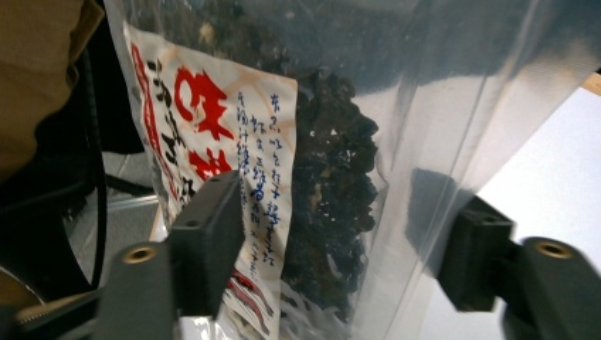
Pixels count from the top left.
the point at x=576, y=106/the bag near x=333, y=163 closer to camera	The bag near x=333, y=163.
the point at x=175, y=44/the point at x=562, y=116 closer to camera	The point at x=175, y=44.
the point at x=262, y=61/the point at x=594, y=217 closer to camera	The point at x=262, y=61.
the point at x=267, y=305/the point at x=529, y=275 closer to camera	The point at x=529, y=275.
spatial distance the point at x=576, y=106 to the bag near x=333, y=163	16 inches.
direct distance the point at x=262, y=61–the point at x=594, y=217	11 inches.
